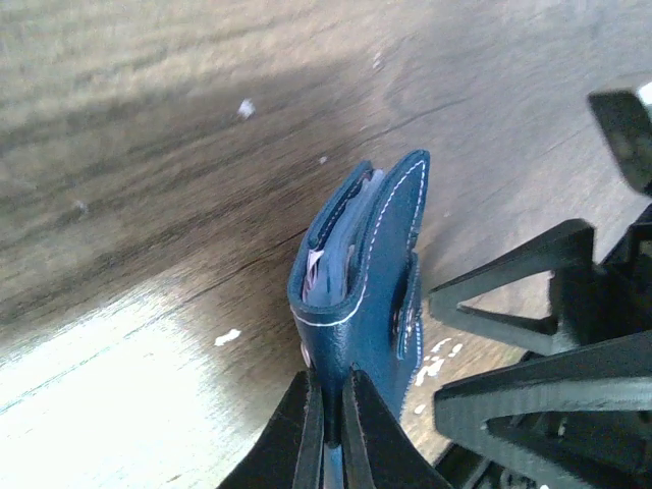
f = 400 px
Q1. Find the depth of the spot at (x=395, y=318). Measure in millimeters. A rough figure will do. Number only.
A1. 125

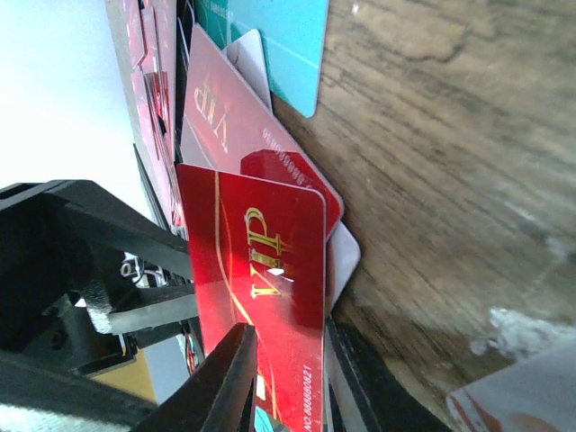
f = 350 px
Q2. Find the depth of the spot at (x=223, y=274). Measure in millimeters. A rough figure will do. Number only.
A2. 109

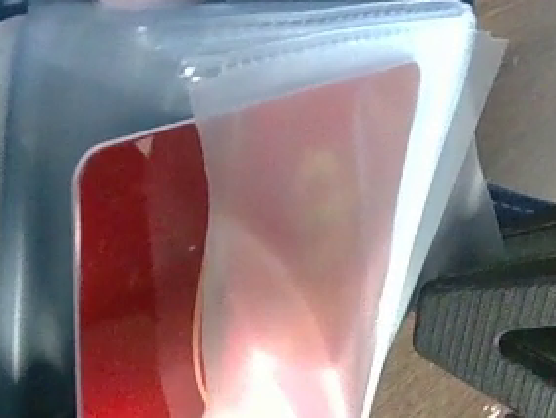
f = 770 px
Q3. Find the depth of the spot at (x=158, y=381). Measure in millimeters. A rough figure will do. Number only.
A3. 90

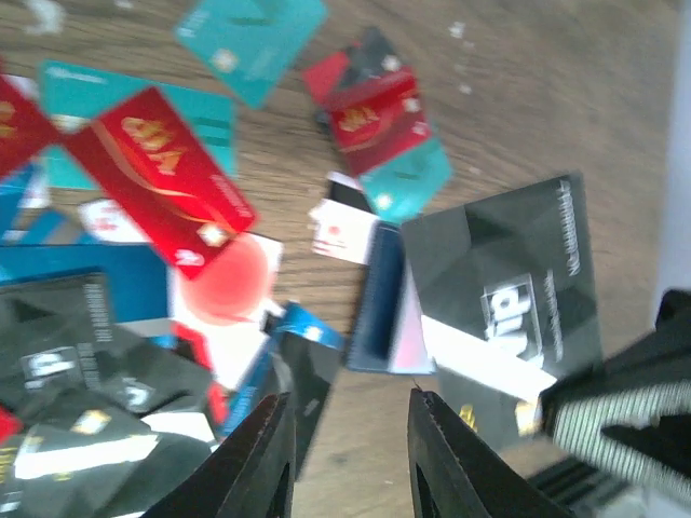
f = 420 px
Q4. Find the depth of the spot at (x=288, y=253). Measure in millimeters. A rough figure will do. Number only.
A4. 257

